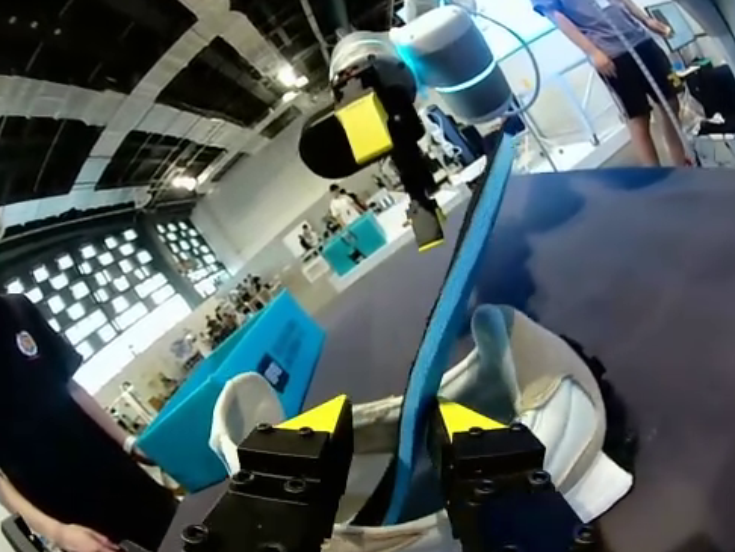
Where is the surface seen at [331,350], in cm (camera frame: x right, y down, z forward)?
(-7.0, 14.4, 60.9)

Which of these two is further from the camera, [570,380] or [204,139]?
[204,139]

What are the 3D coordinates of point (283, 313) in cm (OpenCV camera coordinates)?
(-16.9, 7.5, 62.4)

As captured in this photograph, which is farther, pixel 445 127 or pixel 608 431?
pixel 445 127

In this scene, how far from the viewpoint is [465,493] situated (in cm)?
6.1

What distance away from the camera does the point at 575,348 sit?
0.679 feet

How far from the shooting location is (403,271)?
743mm

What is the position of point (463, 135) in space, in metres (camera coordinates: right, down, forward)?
(1.162, -1.747, 3.559)

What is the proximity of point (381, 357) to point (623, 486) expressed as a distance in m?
0.363

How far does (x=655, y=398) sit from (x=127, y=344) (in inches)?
327.92

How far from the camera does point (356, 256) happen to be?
5.061 feet

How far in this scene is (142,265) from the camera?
271.66 inches

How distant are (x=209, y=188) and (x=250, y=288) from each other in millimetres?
2936

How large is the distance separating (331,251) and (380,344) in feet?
3.594

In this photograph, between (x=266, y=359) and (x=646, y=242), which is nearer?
(x=646, y=242)

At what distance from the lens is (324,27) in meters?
5.796

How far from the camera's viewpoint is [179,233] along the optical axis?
776.4 cm

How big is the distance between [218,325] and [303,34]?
7122 mm

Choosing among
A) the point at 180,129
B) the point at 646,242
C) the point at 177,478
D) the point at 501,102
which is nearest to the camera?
the point at 646,242

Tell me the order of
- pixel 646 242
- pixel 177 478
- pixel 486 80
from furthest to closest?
1. pixel 177 478
2. pixel 486 80
3. pixel 646 242

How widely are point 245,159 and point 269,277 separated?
3.069m

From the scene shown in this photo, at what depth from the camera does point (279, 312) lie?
612 millimetres

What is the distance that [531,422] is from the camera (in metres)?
0.093
